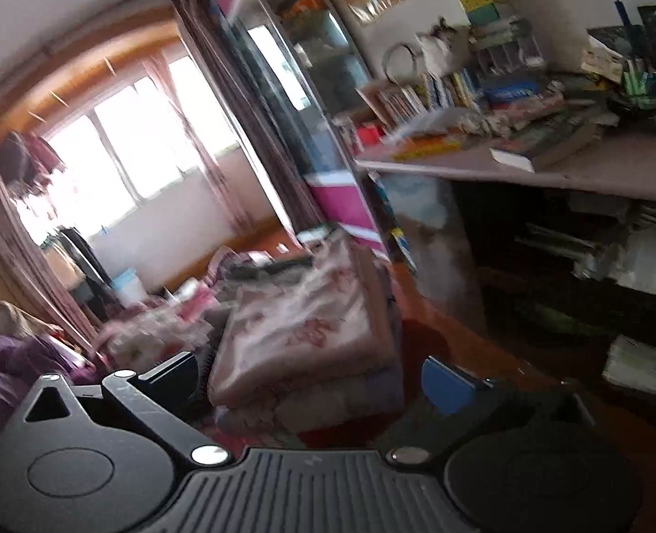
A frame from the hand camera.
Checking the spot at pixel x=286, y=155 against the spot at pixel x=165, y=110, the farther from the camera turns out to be the spot at pixel x=165, y=110.
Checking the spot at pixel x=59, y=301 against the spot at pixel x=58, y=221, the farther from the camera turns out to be the spot at pixel x=58, y=221.
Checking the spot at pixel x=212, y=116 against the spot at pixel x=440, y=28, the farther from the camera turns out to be the spot at pixel x=212, y=116.
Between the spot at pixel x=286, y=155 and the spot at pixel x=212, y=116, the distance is 1.63 metres.
